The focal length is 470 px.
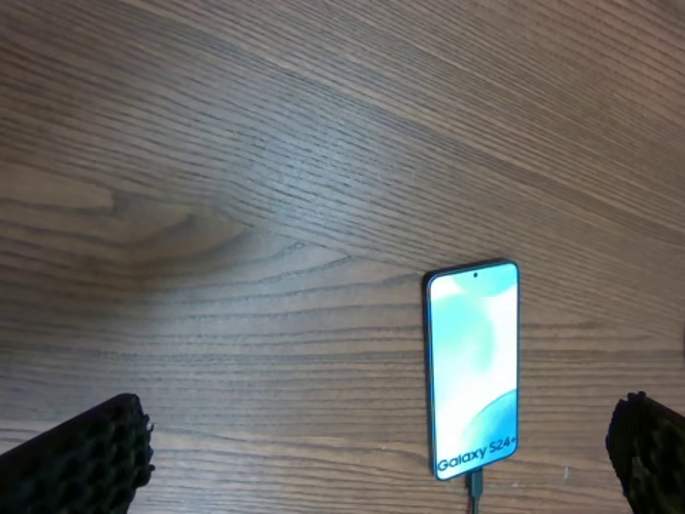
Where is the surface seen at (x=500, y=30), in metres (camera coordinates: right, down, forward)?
(0.103, -0.148, 0.296)

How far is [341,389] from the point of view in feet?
0.988

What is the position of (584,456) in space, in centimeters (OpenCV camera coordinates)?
(21.6, 17.8, 39.9)

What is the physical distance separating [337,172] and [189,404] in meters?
0.158

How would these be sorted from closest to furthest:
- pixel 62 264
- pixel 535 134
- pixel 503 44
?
1. pixel 62 264
2. pixel 503 44
3. pixel 535 134

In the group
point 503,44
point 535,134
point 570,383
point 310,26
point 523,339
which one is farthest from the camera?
point 570,383

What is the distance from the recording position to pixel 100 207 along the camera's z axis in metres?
0.236

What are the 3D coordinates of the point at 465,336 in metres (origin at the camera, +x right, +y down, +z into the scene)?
(0.086, 0.055, 0.318)

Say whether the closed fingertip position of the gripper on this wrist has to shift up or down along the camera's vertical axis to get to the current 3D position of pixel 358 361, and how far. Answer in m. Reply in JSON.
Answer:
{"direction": "down", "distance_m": 0.034}

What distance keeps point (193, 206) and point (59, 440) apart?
188mm

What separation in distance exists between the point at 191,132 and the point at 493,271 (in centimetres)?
20.9

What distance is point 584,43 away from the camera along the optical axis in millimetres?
321

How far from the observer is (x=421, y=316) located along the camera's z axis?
0.313 m

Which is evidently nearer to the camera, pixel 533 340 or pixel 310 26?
pixel 310 26

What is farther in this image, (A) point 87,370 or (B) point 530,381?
(B) point 530,381

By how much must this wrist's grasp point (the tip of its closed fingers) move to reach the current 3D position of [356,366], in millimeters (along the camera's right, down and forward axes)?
(4, 37, 207)

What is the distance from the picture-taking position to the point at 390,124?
0.281 m

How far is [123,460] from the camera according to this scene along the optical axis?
91mm

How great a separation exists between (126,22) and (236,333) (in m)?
0.168

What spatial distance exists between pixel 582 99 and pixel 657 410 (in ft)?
1.030

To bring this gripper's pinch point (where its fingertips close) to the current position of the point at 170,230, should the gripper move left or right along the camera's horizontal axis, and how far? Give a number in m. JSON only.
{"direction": "left", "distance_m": 0.095}

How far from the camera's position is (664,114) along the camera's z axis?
360 mm

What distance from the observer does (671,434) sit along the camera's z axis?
0.071 metres

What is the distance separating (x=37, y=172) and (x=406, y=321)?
8.67 inches

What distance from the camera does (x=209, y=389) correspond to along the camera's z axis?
27.1cm

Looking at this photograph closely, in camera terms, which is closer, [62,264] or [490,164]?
[62,264]

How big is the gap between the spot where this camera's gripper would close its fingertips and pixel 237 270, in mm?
183
